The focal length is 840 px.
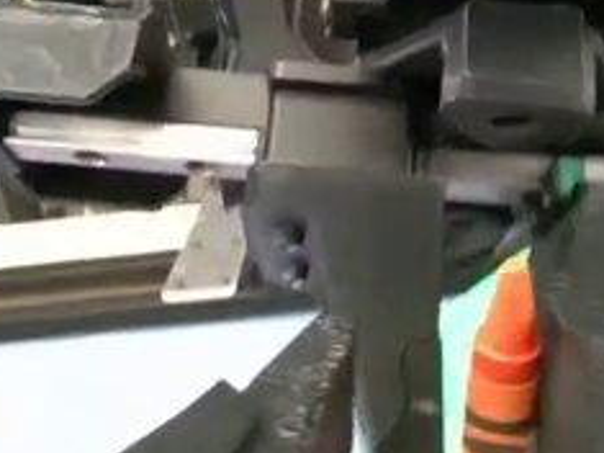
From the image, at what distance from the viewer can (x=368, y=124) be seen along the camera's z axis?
0.442ft

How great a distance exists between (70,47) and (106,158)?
2.0 centimetres

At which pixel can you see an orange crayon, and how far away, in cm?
[494,431], 10.4 cm

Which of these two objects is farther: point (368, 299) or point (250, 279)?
point (250, 279)

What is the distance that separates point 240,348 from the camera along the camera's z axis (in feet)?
1.743

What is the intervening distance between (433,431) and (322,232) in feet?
0.113

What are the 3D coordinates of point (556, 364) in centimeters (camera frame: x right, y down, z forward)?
(2.7, 1.4, 8.8)

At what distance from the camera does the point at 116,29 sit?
0.434ft

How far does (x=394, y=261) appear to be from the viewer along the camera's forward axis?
0.420 feet

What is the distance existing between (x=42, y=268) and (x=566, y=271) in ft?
1.865

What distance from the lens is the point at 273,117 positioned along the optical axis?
13.6 cm

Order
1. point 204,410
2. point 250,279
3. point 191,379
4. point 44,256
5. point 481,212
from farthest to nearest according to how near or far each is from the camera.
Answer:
point 44,256, point 250,279, point 191,379, point 481,212, point 204,410

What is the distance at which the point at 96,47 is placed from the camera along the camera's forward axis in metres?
0.131

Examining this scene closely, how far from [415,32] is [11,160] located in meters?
0.074

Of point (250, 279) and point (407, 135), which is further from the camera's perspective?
point (250, 279)

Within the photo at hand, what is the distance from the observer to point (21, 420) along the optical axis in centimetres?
50.7

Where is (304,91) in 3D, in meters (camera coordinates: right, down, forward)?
(0.001, -0.022, 0.137)

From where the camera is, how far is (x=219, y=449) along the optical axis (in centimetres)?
6.2
